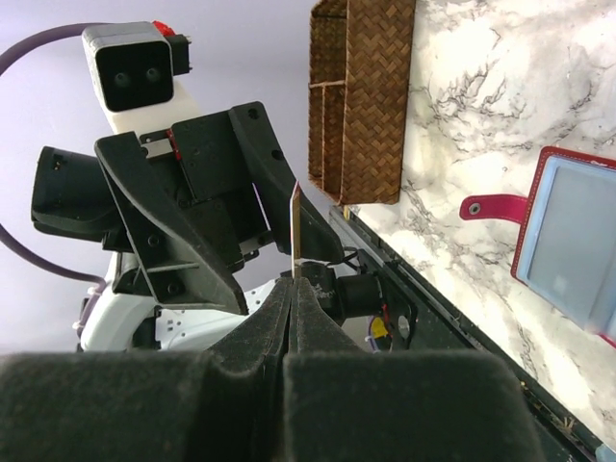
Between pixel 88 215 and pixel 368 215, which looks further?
pixel 368 215

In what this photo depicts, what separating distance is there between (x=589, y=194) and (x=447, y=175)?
6.58 inches

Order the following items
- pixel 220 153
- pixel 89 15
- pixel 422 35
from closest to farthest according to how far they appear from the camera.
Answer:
pixel 220 153 < pixel 422 35 < pixel 89 15

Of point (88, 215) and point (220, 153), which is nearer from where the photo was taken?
point (220, 153)

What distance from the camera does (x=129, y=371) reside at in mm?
33

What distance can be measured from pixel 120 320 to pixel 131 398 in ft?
1.51

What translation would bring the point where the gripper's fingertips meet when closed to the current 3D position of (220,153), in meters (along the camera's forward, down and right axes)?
(0.090, -0.070, -0.051)

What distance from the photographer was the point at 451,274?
1.284 ft

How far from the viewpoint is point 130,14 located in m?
0.62

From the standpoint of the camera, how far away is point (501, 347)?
32.4 centimetres

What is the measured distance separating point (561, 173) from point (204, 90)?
0.60m

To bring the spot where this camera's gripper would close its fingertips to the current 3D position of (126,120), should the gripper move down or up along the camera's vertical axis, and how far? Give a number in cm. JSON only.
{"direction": "up", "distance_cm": 8.7}

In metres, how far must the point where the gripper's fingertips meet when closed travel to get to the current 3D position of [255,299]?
0.38

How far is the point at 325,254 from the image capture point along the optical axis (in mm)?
201

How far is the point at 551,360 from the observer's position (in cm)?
27.5

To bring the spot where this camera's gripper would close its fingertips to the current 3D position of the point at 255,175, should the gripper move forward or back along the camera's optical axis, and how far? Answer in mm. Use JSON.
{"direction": "forward", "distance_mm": 87}

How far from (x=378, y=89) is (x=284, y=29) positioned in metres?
0.33

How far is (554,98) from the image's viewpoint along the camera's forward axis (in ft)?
0.83

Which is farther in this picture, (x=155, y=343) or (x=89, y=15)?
(x=89, y=15)

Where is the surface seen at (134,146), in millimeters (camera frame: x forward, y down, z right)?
(201, -46, -94)

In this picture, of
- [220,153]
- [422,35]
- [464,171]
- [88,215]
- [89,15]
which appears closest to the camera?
[220,153]

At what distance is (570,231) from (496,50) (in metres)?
0.16

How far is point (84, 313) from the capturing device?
1.538 ft

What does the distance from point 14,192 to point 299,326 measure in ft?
2.54

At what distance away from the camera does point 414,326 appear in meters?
0.48

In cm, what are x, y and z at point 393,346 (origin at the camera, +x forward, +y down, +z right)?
(54.2, 16.2, 11.9)

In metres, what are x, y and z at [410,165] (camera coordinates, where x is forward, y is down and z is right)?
(0.459, -0.083, 0.122)
